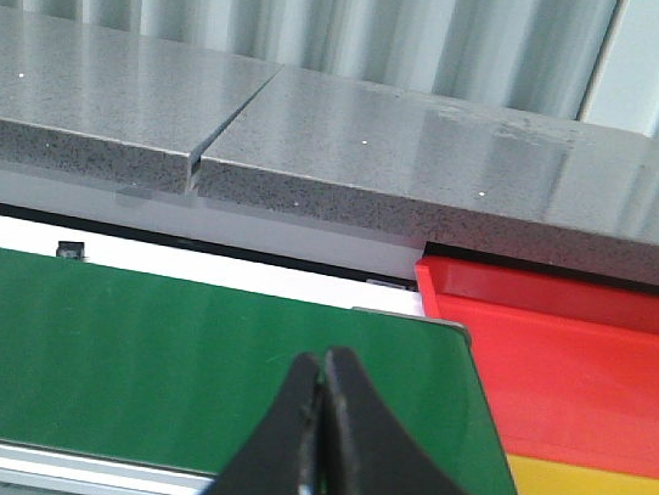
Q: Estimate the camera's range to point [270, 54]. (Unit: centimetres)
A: Approx. 108.7 centimetres.
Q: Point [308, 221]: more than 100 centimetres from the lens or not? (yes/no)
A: No.
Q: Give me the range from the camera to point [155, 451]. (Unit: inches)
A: Approx. 9.9 inches.
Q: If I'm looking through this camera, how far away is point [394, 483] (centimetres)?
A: Approx. 7.2 centimetres.
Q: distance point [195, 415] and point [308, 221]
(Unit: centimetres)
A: Approx. 29.3 centimetres.
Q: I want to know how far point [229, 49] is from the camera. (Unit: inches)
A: Approx. 42.2 inches.
